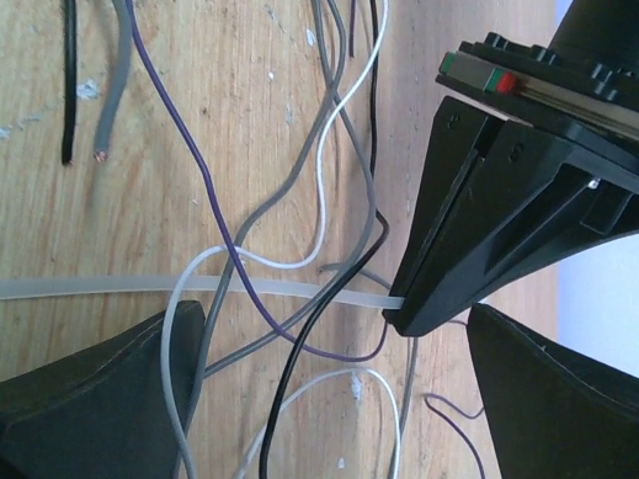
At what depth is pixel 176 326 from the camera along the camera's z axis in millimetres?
129

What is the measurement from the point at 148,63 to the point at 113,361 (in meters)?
0.09

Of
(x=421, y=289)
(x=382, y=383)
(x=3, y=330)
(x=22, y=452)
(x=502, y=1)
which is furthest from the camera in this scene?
(x=502, y=1)

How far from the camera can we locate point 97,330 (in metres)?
0.13

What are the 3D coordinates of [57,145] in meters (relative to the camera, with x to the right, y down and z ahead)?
(-0.067, -0.024, 0.127)

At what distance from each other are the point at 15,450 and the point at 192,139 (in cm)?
11.0

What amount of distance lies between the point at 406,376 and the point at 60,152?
20.7cm

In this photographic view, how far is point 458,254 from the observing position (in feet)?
0.49

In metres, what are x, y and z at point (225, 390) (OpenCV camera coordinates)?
(-0.032, 0.052, 0.167)

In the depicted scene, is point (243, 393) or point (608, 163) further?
point (243, 393)

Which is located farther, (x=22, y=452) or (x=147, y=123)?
(x=147, y=123)

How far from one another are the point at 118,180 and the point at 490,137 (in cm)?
11.3

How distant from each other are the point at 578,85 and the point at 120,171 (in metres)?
0.13

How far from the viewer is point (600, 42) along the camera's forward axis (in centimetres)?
14.2

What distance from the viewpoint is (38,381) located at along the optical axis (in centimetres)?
8.6

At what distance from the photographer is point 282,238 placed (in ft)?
0.63

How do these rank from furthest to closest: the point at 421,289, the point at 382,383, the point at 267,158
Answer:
the point at 382,383 → the point at 267,158 → the point at 421,289

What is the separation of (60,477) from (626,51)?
0.562 ft

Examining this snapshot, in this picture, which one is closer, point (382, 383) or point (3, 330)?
point (3, 330)

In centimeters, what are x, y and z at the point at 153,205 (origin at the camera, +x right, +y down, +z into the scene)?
(-5.0, -1.0, 14.8)

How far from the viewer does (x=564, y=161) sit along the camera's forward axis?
0.420 feet

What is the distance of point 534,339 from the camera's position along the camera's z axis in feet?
0.36

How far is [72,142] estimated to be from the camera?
129 millimetres
